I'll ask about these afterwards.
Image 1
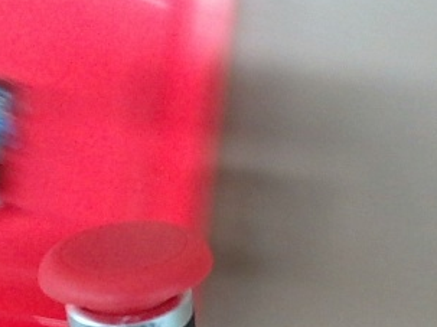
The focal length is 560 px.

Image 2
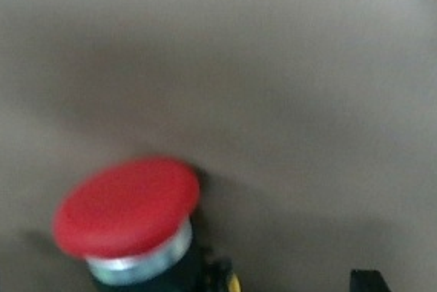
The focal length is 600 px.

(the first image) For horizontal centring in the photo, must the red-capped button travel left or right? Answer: Right
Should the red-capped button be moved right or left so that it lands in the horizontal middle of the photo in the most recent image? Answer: Right
